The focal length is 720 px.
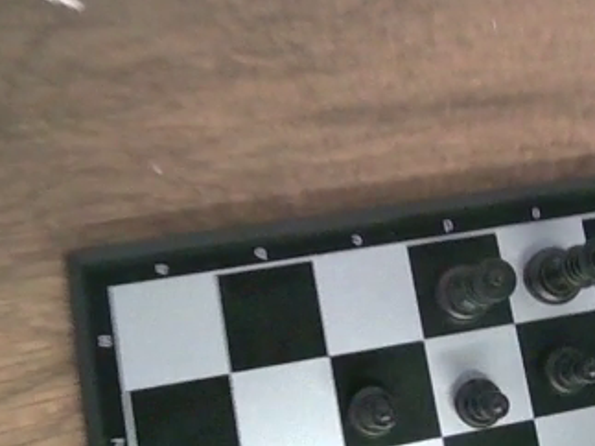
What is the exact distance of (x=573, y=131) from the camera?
27.0cm

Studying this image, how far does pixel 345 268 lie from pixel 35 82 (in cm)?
12.7

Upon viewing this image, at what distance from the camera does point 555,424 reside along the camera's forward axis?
22.9cm

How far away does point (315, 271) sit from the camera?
236 mm

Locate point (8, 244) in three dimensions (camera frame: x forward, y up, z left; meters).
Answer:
(0.248, -0.007, 0.096)

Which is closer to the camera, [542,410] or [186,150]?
[542,410]

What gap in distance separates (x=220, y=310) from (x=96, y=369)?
0.136 feet

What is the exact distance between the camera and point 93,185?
0.835 feet

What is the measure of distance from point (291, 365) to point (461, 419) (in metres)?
0.06

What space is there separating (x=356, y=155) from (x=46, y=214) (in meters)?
0.11

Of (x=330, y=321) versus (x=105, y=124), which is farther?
(x=105, y=124)

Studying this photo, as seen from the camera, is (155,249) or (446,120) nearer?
(155,249)

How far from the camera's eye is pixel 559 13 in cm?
28.1

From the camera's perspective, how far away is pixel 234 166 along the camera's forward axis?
0.850 ft

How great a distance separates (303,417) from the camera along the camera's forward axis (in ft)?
0.74

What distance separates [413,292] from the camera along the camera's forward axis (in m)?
0.24

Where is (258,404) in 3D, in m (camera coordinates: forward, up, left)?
(0.226, -0.057, 0.012)

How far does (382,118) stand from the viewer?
26.7cm

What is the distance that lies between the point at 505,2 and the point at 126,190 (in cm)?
16.1

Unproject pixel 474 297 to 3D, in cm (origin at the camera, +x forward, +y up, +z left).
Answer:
(21.0, -2.2, -5.2)

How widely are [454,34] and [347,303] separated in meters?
0.12
